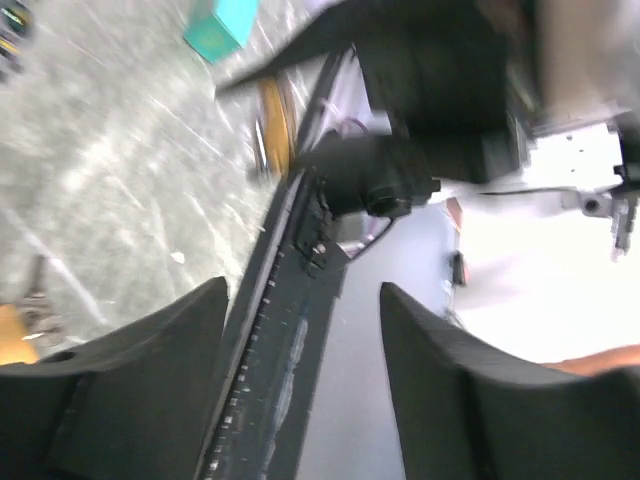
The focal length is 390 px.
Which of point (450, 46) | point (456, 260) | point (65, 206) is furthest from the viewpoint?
point (456, 260)

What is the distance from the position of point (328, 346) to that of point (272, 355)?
10.0 cm

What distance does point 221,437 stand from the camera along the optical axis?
0.353 m

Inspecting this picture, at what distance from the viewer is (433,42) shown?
0.131m

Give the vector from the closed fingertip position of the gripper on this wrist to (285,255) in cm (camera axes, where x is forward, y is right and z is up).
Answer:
(30.3, -3.2, 0.3)

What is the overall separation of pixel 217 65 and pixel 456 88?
33.0cm

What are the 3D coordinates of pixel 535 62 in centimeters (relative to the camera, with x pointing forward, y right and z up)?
(12.3, 6.9, 5.7)

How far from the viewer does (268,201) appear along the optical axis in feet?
1.457

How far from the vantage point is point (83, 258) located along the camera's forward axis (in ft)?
0.914

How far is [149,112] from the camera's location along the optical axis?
33.6 cm

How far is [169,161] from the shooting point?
34.5 centimetres

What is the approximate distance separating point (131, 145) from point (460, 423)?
32.8 centimetres

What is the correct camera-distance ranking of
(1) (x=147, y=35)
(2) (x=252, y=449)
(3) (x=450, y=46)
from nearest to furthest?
(3) (x=450, y=46), (1) (x=147, y=35), (2) (x=252, y=449)

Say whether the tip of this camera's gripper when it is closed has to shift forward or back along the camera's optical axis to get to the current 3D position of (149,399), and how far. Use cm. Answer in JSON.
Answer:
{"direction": "back", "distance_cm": 6.6}

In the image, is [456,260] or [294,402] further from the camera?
[456,260]

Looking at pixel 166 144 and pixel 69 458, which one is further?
pixel 166 144

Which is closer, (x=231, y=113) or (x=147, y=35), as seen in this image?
(x=147, y=35)

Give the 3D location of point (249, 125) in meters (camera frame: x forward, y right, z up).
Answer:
(0.434, -0.077, 0.130)

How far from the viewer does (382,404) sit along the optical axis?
0.588 m

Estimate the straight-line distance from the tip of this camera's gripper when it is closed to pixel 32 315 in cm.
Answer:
20.5

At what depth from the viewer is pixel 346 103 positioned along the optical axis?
615 millimetres

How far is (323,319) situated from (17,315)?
32.2 centimetres

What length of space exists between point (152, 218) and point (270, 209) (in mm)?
148

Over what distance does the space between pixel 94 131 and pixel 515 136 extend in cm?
29.2

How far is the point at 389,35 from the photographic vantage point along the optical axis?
140mm

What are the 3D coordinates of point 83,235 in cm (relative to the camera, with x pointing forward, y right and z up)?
(28.0, -17.0, 0.5)

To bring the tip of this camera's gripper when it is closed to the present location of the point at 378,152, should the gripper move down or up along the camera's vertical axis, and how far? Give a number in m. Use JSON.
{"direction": "up", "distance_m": 0.062}
